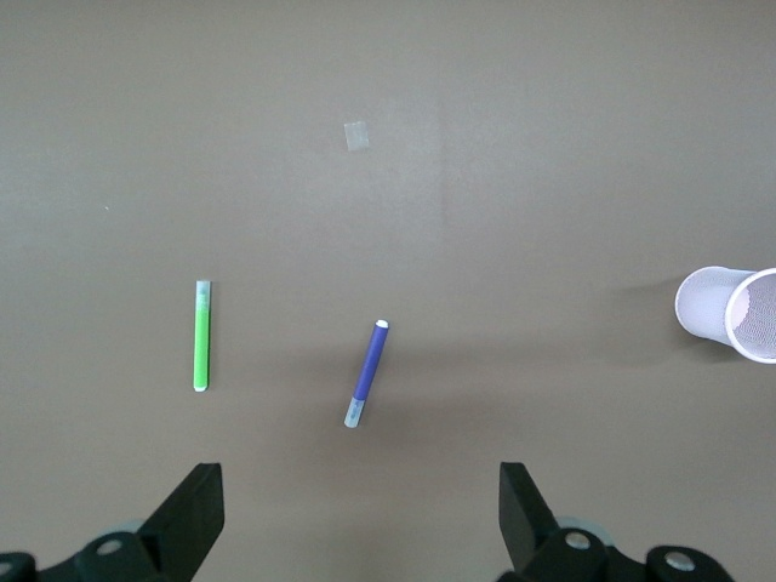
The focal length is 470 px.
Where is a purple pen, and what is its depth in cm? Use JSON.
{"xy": [367, 376], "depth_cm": 54.6}
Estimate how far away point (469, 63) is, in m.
0.508
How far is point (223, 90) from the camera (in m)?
0.524
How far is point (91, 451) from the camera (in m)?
0.585
